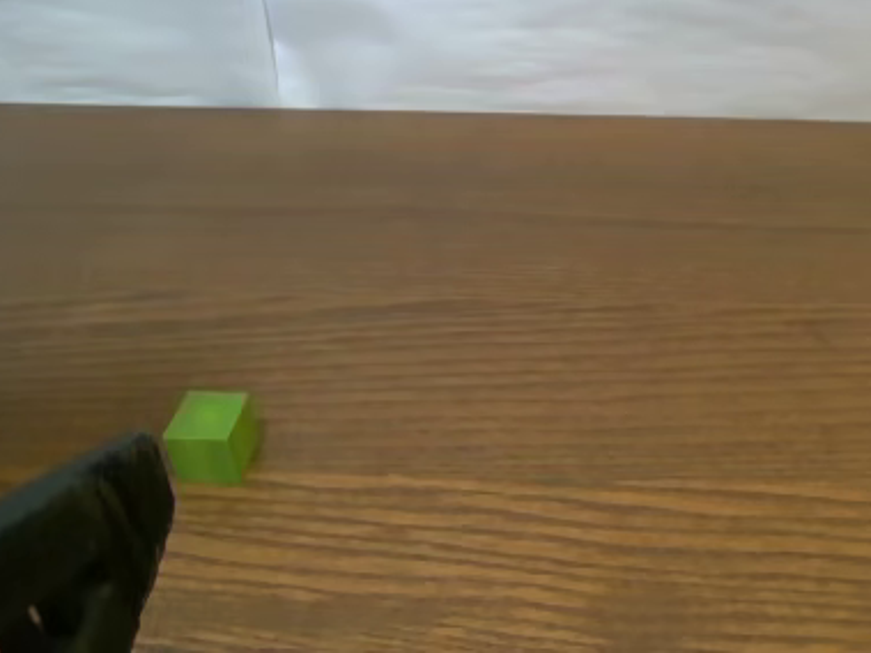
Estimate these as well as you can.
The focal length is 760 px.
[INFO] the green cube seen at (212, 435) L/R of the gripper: left
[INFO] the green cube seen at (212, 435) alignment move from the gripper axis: left 13.2 centimeters, down 13.7 centimeters
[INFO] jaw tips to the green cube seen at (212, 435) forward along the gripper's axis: 15.5 centimeters
